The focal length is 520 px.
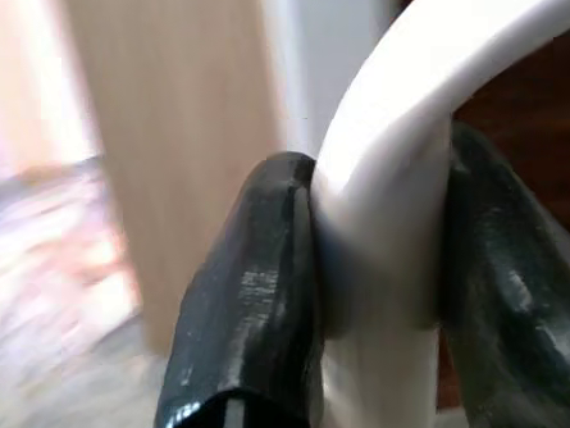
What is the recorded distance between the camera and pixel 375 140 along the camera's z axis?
0.205 ft

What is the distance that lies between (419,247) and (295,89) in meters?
0.725

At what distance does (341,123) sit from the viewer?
0.071 metres

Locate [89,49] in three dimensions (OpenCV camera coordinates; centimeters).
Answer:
(-38.4, -32.3, 101.3)

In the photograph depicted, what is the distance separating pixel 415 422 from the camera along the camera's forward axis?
0.330 feet

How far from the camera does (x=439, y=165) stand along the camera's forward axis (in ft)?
0.215

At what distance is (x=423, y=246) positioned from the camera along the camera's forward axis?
0.071m

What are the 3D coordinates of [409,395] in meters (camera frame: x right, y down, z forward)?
(0.022, 0.032, 0.094)

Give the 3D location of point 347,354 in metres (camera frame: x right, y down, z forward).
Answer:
(0.010, 0.022, 0.085)

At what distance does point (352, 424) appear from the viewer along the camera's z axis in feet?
0.316

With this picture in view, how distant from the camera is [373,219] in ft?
0.223

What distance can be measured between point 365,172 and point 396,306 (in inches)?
0.93

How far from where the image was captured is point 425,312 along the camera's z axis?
8.0cm

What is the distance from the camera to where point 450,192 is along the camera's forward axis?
7.2cm
